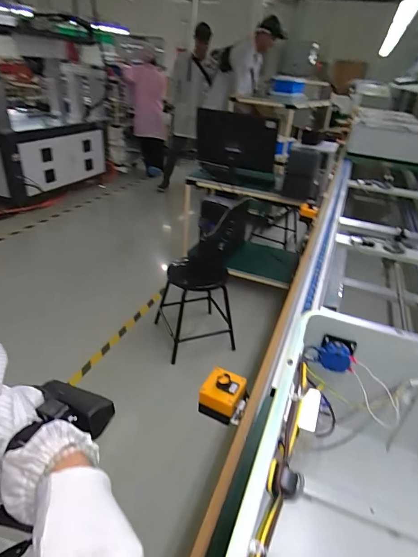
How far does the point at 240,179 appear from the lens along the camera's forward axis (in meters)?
2.285

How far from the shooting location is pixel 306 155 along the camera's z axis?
6.195ft

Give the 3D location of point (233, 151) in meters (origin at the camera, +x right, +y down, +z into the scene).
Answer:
(0.152, -0.794, 2.199)

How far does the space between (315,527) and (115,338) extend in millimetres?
1663

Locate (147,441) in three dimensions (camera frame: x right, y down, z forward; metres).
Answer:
(-0.304, 0.814, 1.750)

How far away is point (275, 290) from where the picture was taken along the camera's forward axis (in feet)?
7.449

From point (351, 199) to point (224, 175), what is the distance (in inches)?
38.37

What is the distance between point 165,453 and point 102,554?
167.2 centimetres

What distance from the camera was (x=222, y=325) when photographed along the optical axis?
2.111 meters

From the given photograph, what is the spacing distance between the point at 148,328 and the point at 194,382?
1.451ft

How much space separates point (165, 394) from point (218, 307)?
59.5 centimetres

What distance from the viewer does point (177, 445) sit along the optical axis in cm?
173.1

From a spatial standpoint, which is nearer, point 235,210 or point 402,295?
point 402,295

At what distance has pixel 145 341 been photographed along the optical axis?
1.983 m

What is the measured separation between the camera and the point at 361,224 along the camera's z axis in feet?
6.060

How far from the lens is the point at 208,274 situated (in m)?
2.400

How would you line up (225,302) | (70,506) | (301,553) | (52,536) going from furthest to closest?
(225,302) > (301,553) > (70,506) > (52,536)

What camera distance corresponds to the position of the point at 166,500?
1552mm

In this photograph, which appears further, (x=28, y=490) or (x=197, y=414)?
(x=197, y=414)

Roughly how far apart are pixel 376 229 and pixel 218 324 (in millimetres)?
1018

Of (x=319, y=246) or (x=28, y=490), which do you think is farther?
(x=319, y=246)

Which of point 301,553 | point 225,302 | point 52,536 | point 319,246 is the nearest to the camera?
point 52,536

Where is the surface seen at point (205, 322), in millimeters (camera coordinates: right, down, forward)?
(-19, 270, 2132)
